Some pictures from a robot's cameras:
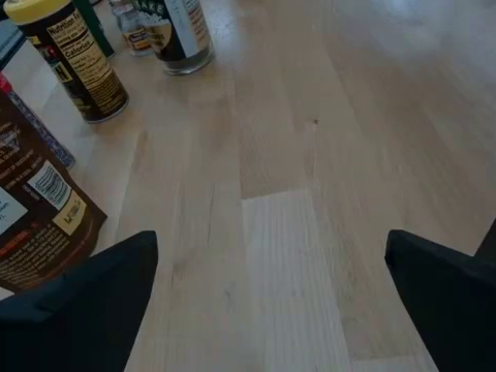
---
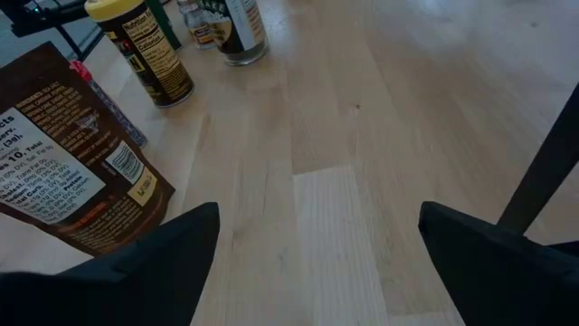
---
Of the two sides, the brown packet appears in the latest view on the left.
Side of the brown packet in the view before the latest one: left.
